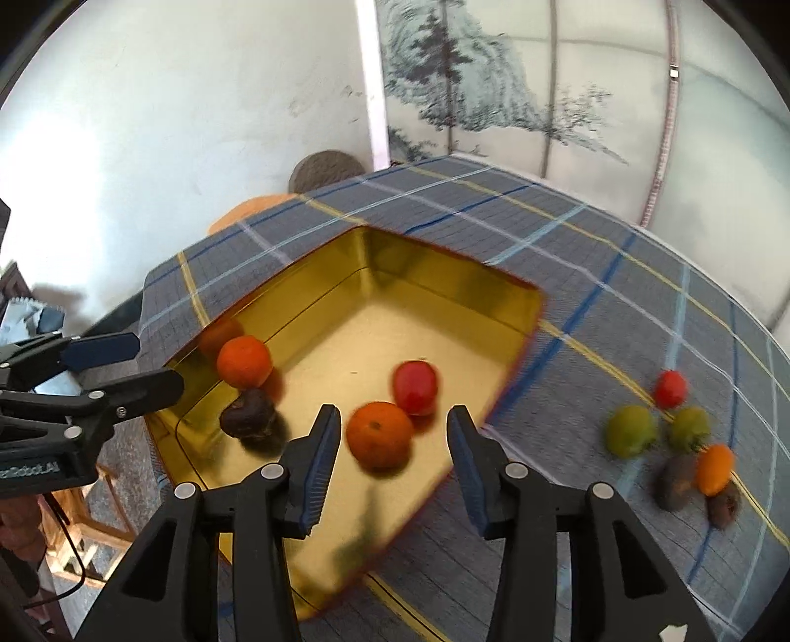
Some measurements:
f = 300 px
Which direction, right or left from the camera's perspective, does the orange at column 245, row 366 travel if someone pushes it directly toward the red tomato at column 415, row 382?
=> right
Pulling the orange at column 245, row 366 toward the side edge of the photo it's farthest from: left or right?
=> right
